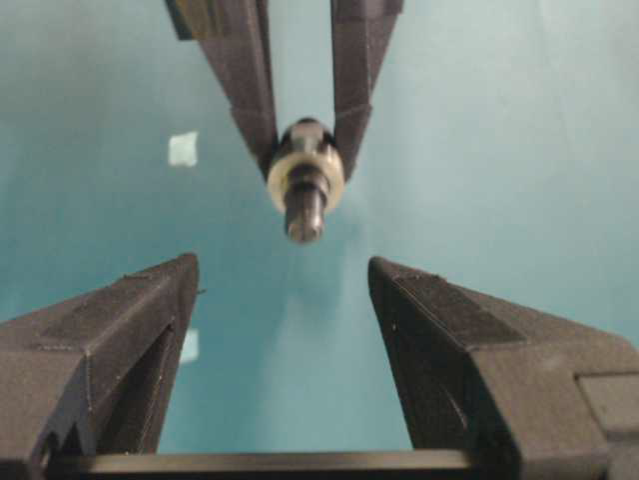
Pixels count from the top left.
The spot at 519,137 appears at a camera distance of 29.9 cm.
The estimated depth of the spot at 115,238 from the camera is 26.3 cm.
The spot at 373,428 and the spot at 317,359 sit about 3.4 cm from each other.
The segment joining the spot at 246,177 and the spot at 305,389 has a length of 9.5 cm.
